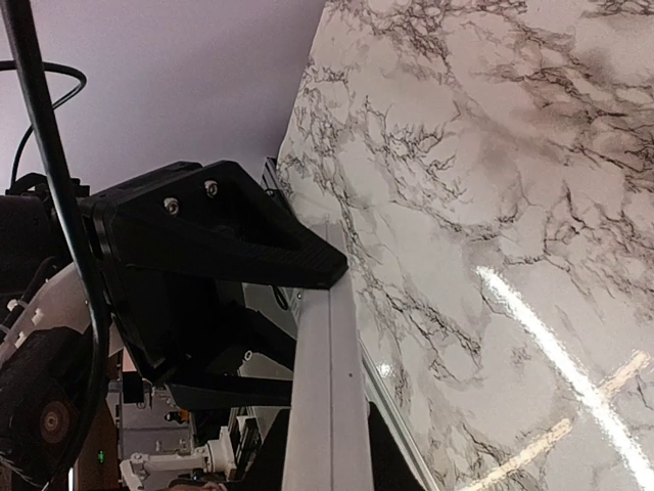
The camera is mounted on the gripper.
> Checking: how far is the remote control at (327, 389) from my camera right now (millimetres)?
71 mm
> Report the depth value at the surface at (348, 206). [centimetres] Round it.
42 cm
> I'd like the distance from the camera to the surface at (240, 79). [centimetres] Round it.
62 cm
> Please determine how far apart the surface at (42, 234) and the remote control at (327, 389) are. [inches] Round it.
7 in
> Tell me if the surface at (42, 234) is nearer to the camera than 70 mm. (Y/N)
N
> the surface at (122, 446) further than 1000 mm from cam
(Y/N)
Y
